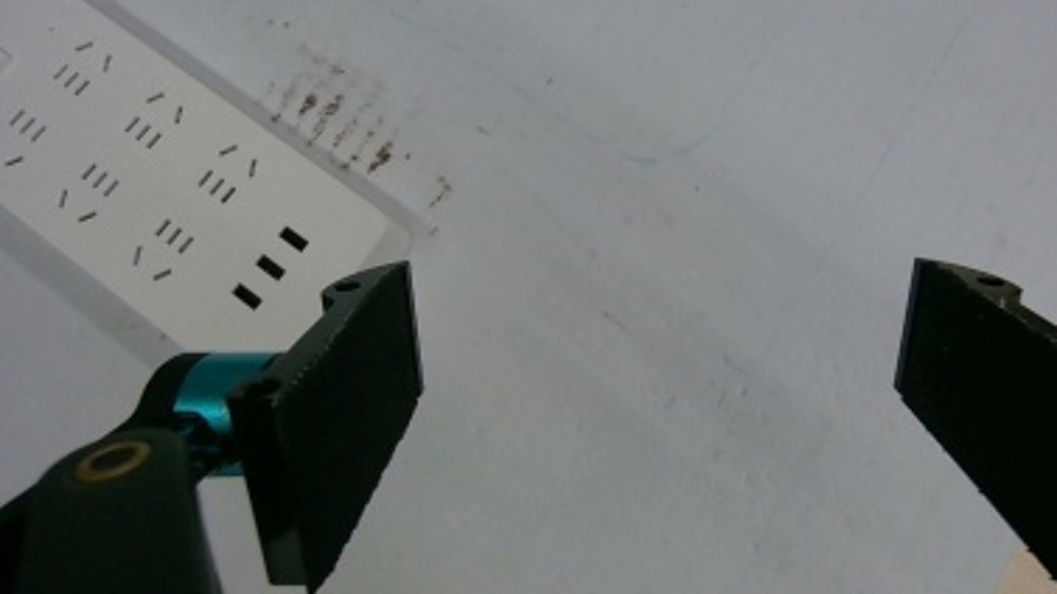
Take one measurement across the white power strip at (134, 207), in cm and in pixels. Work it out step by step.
True size ≈ 8.6 cm
Endpoints: (88, 272), (217, 96)
Size in pixels = √((217 - 88)² + (272 - 96)²) = 218 px
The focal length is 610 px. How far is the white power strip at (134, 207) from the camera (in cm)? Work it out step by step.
Depth = focal length · true size / size in pixels = 610 · 8.6 / 218 = 24.1 cm
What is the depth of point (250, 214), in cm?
24.1
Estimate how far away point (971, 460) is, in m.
0.09
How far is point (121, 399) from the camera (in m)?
0.25
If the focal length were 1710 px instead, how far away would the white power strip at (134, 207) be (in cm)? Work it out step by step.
Depth = focal length · true size / size in pixels = 1710 · 8.6 / 218 = 67.5 cm
